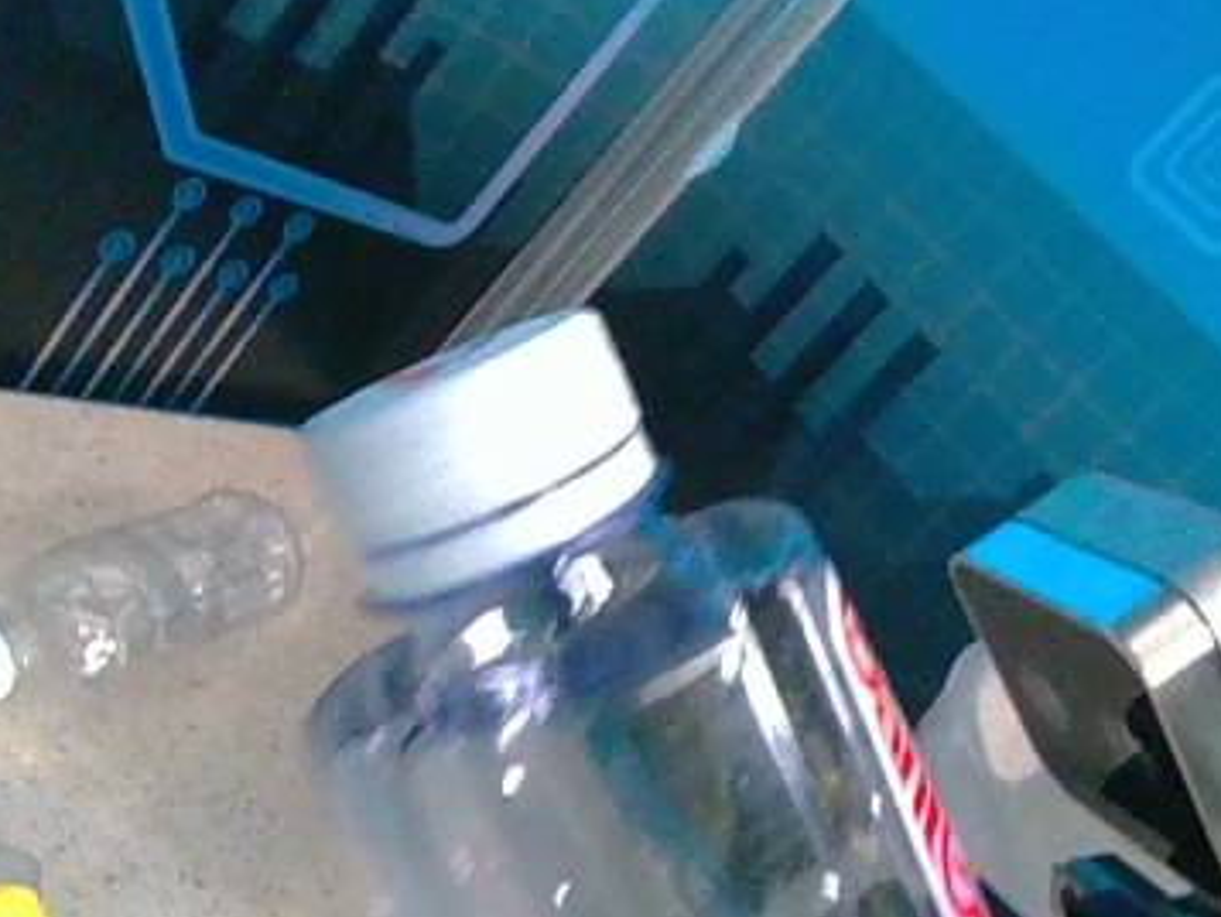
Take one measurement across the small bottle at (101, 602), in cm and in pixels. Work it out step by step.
Physical size ≈ 5.2 cm
Edge pixels: (79, 539), (124, 665)
Size in the image = √((124 − 79)² + (665 − 539)²) = 134 px
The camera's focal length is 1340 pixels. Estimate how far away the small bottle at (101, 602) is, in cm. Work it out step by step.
Distance from the camera = focal length × physical size / size in the image = 1340 × 5.2 / 134 = 52.0 cm
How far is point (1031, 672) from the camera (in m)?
0.176
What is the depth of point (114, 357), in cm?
69.7
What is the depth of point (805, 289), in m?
0.800
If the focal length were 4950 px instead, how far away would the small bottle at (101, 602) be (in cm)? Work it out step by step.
Distance from the camera = focal length × physical size / size in the image = 4950 × 5.2 / 134 = 192.1 cm
